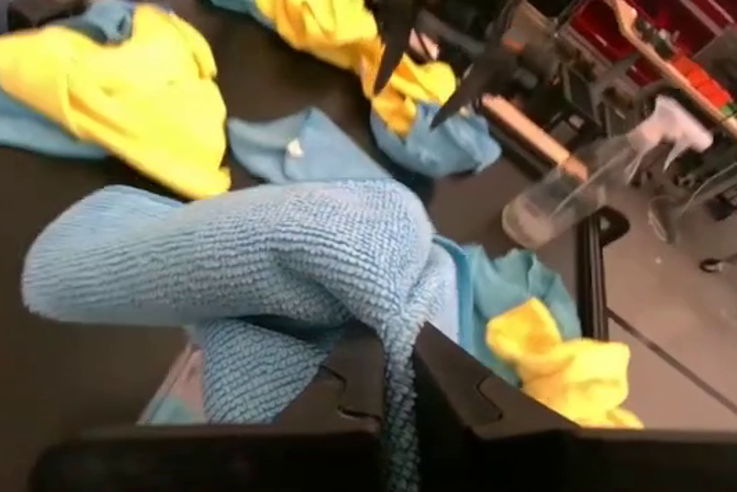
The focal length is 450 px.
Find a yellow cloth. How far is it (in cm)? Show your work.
Pixel: (571, 372)
Opposite edges: (487, 324), (624, 397)
Size in the image = √((624 - 487)² + (397 - 324)²) = 155 px
Physical size ≈ 16.6 cm
Depth = focal length · physical size / size in the image = 450 · 16.6 / 155 = 48.2 cm
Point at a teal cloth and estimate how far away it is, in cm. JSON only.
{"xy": [511, 277], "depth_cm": 61.0}
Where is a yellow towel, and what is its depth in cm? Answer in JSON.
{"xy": [327, 28], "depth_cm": 59.3}
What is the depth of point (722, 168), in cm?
333.7
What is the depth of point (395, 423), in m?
0.083
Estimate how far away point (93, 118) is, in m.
0.382
